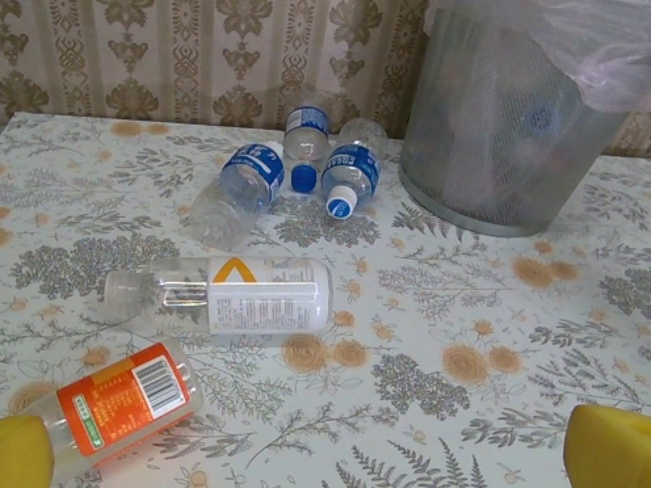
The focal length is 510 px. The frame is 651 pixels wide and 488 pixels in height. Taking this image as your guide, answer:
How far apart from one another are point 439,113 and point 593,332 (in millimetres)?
280

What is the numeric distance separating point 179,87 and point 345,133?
0.23 meters

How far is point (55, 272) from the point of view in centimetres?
46.6

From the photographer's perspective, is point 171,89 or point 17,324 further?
point 171,89

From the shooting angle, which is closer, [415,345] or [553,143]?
[415,345]

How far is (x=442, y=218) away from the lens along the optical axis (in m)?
0.63

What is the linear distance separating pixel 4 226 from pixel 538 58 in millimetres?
539

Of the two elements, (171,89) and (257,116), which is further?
(257,116)

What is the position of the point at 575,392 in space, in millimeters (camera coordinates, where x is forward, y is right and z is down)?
(470, 225, 134)

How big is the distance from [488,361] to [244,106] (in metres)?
0.46

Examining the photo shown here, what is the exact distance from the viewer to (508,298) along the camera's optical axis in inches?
21.56

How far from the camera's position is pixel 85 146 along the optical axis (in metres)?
0.62

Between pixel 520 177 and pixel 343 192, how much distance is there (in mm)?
193

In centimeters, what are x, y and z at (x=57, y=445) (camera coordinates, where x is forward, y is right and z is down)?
(30.8, -16.9, 12.7)

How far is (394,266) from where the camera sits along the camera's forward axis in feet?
1.82

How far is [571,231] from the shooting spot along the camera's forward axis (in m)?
0.66

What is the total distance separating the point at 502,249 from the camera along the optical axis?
0.61 m

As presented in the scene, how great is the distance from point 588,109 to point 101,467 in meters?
0.52

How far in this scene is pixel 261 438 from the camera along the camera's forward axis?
15.10 inches

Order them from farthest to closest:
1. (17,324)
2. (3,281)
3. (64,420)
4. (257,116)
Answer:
(257,116) → (3,281) → (17,324) → (64,420)

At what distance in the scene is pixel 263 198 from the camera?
0.55 metres

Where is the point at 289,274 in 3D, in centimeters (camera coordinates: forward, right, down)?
(42.4, -3.1, 2.6)

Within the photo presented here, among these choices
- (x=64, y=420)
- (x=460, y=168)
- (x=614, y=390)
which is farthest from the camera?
(x=460, y=168)
